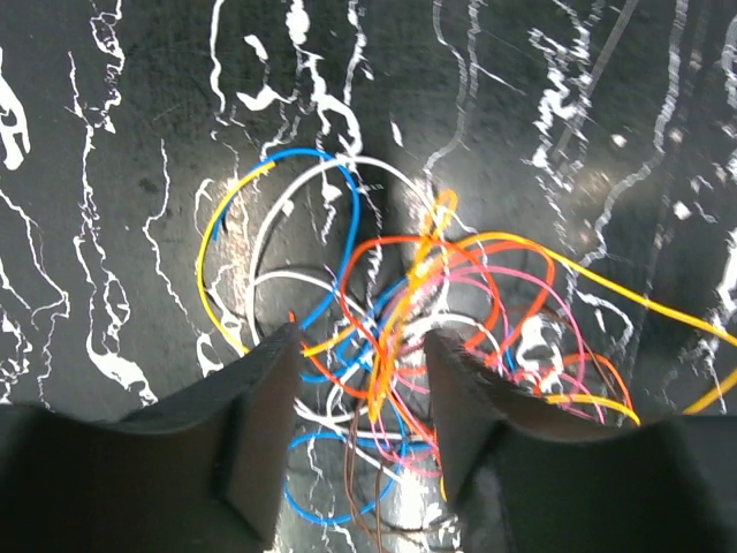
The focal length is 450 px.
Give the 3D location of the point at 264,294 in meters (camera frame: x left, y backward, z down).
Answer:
(0.051, -0.218, 0.007)

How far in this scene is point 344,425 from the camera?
0.791 feet

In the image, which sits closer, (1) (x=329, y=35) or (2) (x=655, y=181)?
(1) (x=329, y=35)

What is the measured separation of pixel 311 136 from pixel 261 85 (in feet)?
0.096

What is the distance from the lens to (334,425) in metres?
0.239

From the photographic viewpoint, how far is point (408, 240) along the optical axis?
8.39 inches

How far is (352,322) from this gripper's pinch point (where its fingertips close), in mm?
70

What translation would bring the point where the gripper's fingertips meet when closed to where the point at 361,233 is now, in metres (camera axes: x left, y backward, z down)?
(0.002, -0.062, -0.042)

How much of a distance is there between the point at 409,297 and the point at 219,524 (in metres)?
0.157

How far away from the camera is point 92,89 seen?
0.189m

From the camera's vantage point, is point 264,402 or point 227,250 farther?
point 227,250

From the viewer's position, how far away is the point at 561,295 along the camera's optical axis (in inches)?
8.85

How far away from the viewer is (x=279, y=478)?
11.1cm

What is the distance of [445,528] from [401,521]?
0.027 meters

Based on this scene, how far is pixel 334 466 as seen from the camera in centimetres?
24.9

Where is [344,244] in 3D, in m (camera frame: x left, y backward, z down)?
(0.012, -0.213, -0.017)

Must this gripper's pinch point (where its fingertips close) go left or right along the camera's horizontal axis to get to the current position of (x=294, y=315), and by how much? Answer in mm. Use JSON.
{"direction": "left", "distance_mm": 36}

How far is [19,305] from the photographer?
21.6cm

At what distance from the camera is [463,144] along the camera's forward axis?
202mm

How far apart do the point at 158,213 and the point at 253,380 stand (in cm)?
14.3

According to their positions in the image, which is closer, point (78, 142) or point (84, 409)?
point (78, 142)

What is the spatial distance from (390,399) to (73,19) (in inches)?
8.68

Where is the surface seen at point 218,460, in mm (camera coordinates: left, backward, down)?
(22, -64, 26)

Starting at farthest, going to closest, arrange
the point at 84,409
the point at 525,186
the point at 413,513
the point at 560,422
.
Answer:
the point at 413,513, the point at 84,409, the point at 525,186, the point at 560,422

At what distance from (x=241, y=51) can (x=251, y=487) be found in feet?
0.570

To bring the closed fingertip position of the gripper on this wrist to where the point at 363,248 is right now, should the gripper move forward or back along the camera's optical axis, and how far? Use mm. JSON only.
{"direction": "forward", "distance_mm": 64}

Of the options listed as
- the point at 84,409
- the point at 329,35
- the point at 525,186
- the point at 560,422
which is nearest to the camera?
the point at 560,422
